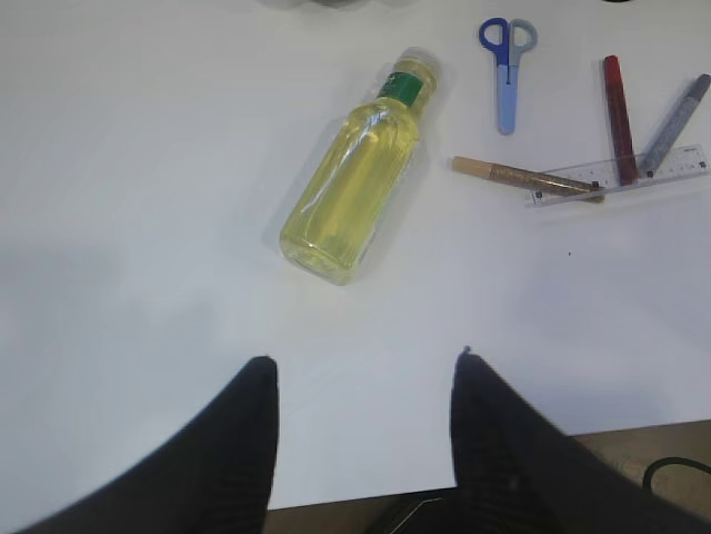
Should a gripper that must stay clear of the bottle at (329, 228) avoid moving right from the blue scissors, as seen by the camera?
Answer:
No
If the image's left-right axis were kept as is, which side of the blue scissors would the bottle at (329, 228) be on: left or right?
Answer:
Left
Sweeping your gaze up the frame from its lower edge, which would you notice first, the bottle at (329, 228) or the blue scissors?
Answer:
The bottle
